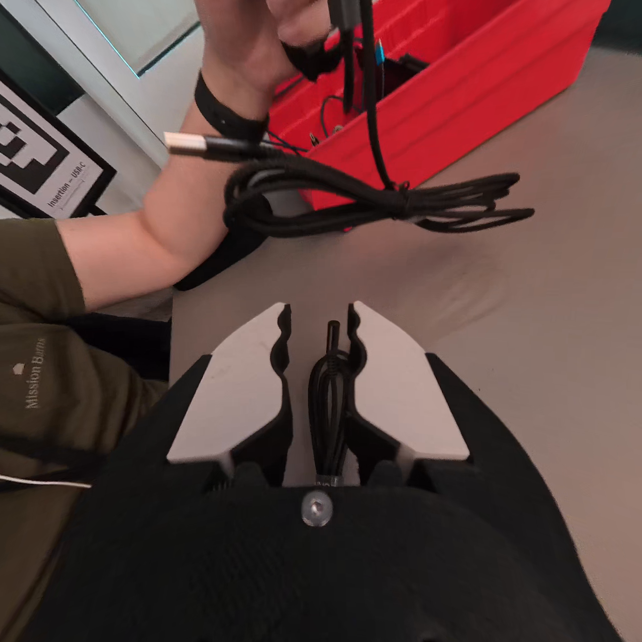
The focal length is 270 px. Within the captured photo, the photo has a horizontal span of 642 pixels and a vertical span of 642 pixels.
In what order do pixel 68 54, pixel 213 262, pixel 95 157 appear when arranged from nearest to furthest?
pixel 213 262, pixel 95 157, pixel 68 54

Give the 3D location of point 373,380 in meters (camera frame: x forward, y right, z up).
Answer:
(0.084, 0.016, -0.018)

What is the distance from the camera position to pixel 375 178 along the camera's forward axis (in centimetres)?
26.2

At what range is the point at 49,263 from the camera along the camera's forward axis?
0.933 ft

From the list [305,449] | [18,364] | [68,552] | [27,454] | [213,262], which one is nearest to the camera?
[68,552]

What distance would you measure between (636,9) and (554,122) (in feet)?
0.559

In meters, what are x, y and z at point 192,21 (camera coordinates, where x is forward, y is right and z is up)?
(1.902, -0.905, 2.114)

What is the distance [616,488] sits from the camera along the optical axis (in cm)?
13.7

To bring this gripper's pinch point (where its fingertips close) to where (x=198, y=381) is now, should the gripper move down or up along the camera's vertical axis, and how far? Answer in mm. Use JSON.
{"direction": "down", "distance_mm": 26}

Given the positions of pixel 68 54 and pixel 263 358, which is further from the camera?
pixel 68 54

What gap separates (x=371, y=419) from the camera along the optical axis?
7.1 cm

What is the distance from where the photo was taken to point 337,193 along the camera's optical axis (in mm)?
119

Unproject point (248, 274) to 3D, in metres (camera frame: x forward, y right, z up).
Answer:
(0.352, -0.094, 0.061)

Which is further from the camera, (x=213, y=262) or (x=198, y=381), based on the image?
(x=213, y=262)

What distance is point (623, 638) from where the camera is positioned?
0.382ft

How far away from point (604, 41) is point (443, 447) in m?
0.464

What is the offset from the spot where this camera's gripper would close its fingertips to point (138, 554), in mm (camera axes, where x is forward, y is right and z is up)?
(-101, -29, -45)

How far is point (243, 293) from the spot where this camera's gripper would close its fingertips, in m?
0.216

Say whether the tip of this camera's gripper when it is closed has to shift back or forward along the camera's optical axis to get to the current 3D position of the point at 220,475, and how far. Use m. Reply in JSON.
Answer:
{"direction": "back", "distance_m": 0.082}

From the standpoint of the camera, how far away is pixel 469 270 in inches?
8.86

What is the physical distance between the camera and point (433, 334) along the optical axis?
21.3 centimetres

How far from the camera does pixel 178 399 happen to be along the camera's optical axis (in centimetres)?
7.7

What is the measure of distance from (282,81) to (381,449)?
0.861 ft

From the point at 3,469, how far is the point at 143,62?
9.411ft

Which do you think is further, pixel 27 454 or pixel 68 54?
pixel 68 54

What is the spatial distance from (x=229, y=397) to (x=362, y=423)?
0.038 meters

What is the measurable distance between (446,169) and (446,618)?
344 millimetres
